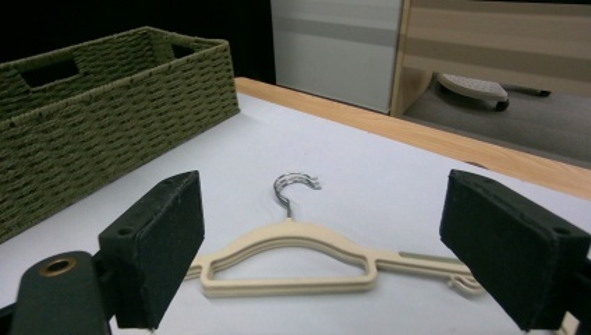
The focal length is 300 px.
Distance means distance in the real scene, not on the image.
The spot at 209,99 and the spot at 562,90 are 129 centimetres apart.
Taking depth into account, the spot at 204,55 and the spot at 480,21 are 118 centimetres apart.
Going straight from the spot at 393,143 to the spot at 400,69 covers 116 centimetres.
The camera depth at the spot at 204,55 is 45 centimetres.
